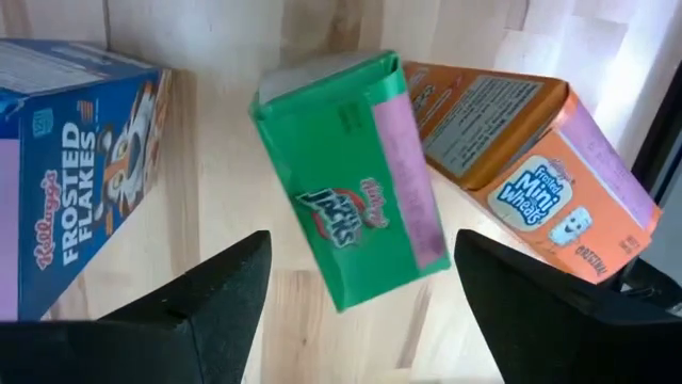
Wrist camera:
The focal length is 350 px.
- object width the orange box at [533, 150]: 4.2 cm
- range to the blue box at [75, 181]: 10.8 cm
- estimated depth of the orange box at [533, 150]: 10.5 cm
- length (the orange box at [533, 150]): 12.5 cm
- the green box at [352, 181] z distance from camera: 9.9 cm
